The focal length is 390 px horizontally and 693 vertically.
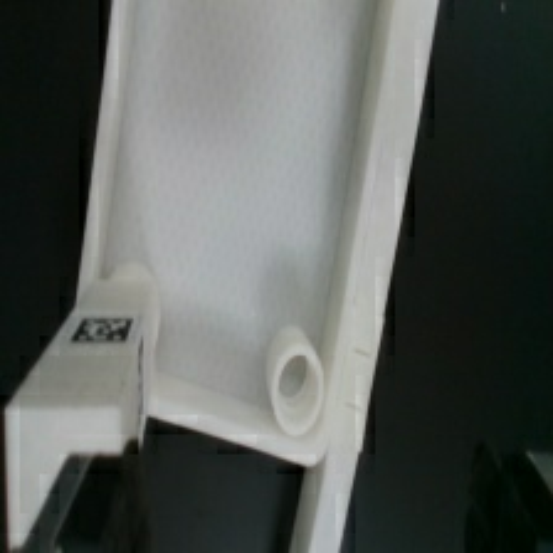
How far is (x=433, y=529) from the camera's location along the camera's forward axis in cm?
30.6

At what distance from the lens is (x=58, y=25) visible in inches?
8.45

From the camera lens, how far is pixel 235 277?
0.25 m

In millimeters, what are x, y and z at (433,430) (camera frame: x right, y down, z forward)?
(115, 68, 296)

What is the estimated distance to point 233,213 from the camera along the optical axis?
0.801 ft

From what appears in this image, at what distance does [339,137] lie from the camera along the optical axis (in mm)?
253

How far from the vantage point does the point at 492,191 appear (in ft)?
0.93

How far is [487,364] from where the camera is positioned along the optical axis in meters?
0.30

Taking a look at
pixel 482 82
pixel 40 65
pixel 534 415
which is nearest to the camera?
pixel 40 65

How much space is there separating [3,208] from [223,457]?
154mm

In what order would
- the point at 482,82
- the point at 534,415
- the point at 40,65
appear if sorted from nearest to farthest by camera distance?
the point at 40,65 < the point at 482,82 < the point at 534,415

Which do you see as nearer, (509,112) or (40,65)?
(40,65)

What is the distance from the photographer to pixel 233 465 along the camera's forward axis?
265 millimetres

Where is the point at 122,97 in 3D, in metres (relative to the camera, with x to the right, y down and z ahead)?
(-0.089, -0.055, 0.220)

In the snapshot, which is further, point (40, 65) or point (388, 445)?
point (388, 445)

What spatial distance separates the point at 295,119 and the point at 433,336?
137 mm

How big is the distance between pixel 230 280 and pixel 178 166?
50 mm

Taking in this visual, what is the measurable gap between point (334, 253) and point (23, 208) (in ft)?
0.61

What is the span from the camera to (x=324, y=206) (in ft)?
0.84

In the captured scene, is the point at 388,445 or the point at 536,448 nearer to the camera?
the point at 388,445

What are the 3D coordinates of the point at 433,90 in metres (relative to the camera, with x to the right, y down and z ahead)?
(0.104, -0.070, 0.266)

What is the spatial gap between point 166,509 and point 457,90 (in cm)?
25.4
